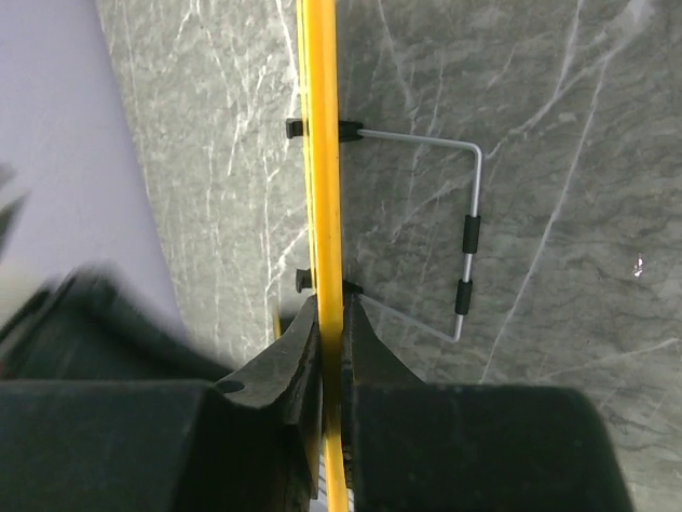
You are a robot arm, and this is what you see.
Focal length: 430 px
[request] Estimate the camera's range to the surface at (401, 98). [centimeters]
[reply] 30.6 cm
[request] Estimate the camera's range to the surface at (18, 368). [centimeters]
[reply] 15.3 cm
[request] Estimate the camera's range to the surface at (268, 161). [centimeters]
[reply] 45.2 cm
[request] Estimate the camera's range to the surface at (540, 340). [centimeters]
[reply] 28.3 cm
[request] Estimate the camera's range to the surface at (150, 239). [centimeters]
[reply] 79.4 cm
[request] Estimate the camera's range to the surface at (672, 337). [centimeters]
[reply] 22.5 cm
